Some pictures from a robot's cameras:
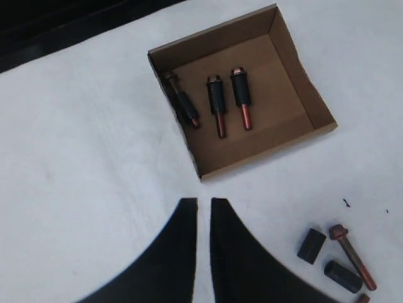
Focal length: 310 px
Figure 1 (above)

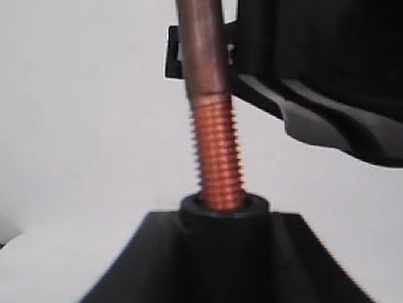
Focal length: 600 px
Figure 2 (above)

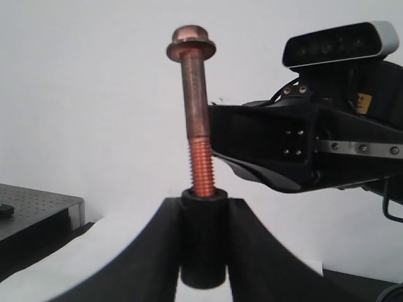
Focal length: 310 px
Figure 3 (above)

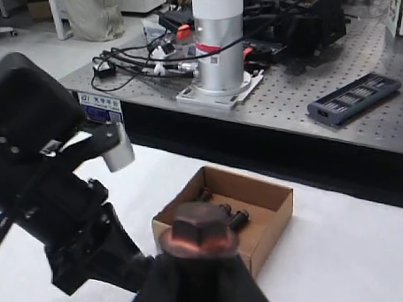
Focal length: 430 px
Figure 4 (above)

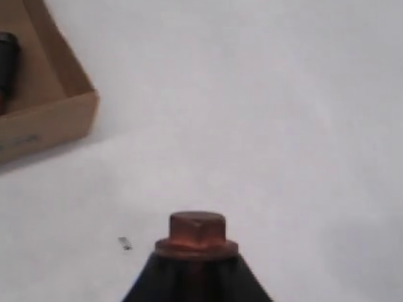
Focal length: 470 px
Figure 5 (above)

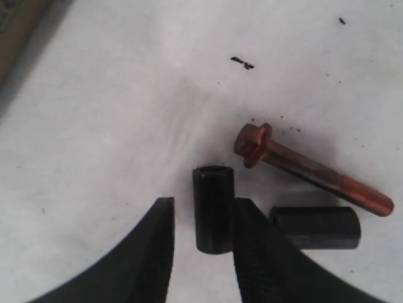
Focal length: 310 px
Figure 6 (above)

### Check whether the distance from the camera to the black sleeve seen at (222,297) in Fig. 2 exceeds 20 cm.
no

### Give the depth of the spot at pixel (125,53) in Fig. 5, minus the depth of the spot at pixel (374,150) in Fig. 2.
19.9 cm

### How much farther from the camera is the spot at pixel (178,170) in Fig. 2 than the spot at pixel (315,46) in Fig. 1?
36.5 cm

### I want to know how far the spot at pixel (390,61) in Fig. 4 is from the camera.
~96.2 cm

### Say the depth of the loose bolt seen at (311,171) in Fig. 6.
~12.6 cm

